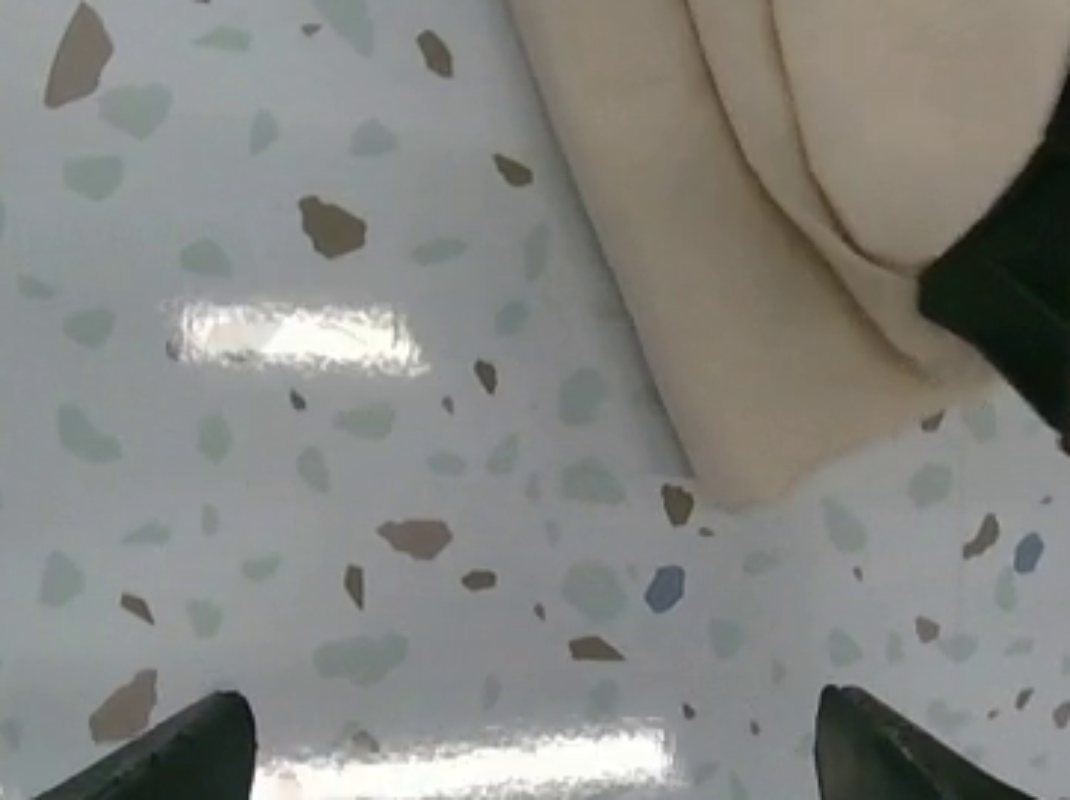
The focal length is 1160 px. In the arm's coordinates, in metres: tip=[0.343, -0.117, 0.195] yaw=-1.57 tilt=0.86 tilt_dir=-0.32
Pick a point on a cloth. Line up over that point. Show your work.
Cloth: pixel (795, 7)
Spot straight below the gripper: (333, 573)
Gap right in the picture ≈ 0.126 m
Gap up in the picture ≈ 0.162 m
Picture right, in the arm's axes = (cos(yaw), sin(yaw)) = (cos(-1.57), sin(-1.57)) = (0.001, -1.000)
Picture up, in the arm's axes = (-sin(yaw), cos(yaw)) = (1.000, 0.001)
Move = gap right × picture right + gap up × picture up = 0.126 × (0.001, -1.000) + 0.162 × (1.000, 0.001) = (0.162, -0.126) m
New position = tip + move = (0.343, -0.117) + (0.162, -0.126) = (0.505, -0.243) m
Length of the move = √(0.162² + (-0.126)²) = 0.205 m
Lined up already (within 0.02 m)? 0.205 ≥ 0.02, so no
